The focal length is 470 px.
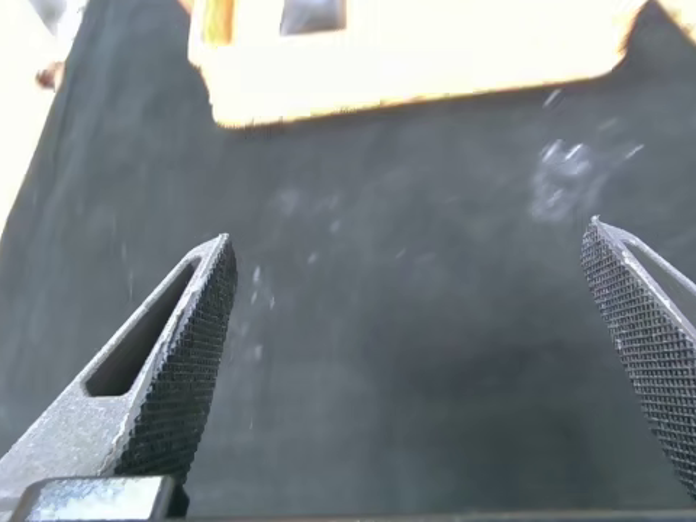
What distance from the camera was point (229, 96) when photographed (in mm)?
420

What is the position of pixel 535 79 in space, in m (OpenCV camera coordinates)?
(0.179, -0.173, 0.434)

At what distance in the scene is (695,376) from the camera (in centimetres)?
7.9

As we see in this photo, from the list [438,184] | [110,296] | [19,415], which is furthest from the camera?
[438,184]

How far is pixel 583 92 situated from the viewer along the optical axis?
42.6 centimetres

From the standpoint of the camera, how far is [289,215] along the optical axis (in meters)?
0.377

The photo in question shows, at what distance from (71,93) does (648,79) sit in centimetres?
58.3

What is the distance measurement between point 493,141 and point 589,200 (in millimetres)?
96

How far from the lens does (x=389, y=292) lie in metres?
0.327

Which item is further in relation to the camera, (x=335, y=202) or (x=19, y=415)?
(x=335, y=202)

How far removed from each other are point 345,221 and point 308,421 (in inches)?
6.11

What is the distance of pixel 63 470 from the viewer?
6.7 cm

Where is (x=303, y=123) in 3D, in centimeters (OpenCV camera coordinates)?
(-4.0, -12.8, 43.8)

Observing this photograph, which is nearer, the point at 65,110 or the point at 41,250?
the point at 41,250

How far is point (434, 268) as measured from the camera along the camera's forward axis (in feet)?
1.096

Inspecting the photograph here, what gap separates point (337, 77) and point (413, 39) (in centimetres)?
7.3

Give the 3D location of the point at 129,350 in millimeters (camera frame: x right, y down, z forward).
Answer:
(-41, 17, 90)

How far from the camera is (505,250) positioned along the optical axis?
0.337 meters

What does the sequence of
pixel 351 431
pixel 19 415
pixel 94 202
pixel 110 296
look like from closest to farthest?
1. pixel 351 431
2. pixel 19 415
3. pixel 110 296
4. pixel 94 202

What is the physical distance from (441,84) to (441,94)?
11 mm

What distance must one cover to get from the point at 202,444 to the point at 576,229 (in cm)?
29.5

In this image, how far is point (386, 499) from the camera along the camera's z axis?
253mm
